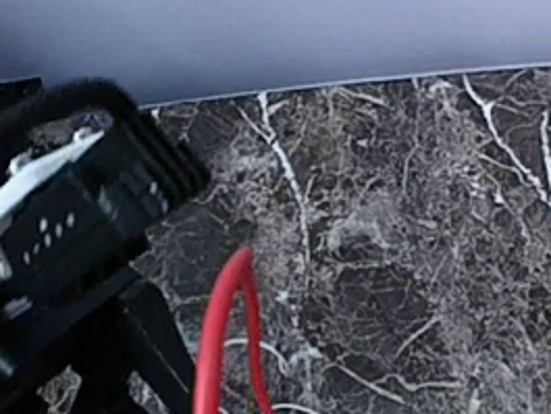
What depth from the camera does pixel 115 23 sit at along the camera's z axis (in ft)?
1.813

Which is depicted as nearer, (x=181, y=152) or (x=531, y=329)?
(x=181, y=152)

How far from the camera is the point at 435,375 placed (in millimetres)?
394

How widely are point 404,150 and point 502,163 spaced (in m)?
0.071

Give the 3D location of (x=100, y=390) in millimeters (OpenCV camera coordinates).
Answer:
(-62, 66, 244)

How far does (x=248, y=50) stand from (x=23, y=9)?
18.7cm

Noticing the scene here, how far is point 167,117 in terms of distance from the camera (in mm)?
547

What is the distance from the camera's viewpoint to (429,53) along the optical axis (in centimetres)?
58.6

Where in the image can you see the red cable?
[215,408]

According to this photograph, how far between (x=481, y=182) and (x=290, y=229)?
138 mm

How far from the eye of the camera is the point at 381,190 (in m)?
0.483

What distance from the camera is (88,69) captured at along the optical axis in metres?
0.588

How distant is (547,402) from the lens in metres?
0.376

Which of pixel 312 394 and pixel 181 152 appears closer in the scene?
pixel 181 152

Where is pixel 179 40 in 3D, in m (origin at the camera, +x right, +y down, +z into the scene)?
(-0.077, -0.136, 0.568)

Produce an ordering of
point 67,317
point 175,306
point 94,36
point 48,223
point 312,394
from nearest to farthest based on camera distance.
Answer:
point 48,223 < point 67,317 < point 312,394 < point 175,306 < point 94,36

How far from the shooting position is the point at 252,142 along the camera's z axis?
1.707ft

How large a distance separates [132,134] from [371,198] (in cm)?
33.6
